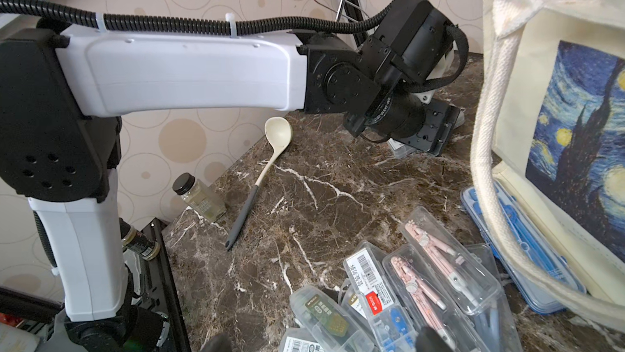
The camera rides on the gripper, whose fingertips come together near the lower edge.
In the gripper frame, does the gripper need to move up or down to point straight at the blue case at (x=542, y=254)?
It's down.
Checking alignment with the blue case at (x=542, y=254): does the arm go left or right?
Right, no doubt.
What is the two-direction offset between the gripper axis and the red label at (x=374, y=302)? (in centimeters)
Shift 5.8 centimeters right and 16.5 centimeters down.
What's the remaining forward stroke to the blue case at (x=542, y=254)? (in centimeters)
Looks like 17.2 centimeters.
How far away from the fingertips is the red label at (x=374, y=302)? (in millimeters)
The gap is 242 millimeters.
